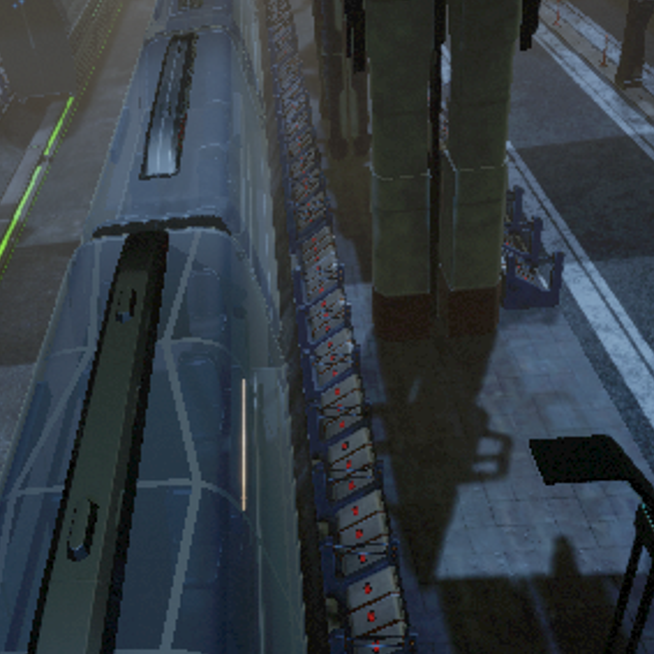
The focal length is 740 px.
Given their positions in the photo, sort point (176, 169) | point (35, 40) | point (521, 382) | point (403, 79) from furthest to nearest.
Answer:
point (35, 40) → point (521, 382) → point (403, 79) → point (176, 169)

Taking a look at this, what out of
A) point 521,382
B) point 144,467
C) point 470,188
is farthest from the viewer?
point 521,382

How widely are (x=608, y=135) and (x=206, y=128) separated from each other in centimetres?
1157

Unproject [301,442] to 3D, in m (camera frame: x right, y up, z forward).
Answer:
(-0.57, -1.95, 13.43)

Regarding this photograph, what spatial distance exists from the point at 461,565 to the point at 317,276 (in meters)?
6.53

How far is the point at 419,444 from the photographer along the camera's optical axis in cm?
1298

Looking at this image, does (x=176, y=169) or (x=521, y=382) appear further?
(x=521, y=382)

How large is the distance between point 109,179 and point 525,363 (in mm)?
14587

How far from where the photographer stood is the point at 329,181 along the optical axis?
1969 cm

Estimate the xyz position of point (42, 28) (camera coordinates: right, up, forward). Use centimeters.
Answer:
(-1015, 1072, 2411)

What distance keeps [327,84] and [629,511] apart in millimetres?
12178

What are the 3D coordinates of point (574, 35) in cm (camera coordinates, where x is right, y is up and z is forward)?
(802, 991, 2588)

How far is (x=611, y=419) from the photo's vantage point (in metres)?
13.3

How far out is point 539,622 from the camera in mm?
10753

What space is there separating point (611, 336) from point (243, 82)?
9.24m

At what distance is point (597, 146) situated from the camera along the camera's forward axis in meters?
20.1

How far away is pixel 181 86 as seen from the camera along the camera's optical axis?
1248cm

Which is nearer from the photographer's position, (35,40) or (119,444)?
(119,444)

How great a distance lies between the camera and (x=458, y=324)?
47.8 feet

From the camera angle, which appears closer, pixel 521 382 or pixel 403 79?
pixel 403 79

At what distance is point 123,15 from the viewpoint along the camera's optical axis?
36783 mm

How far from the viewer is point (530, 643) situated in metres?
10.5

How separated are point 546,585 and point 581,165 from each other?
1167cm
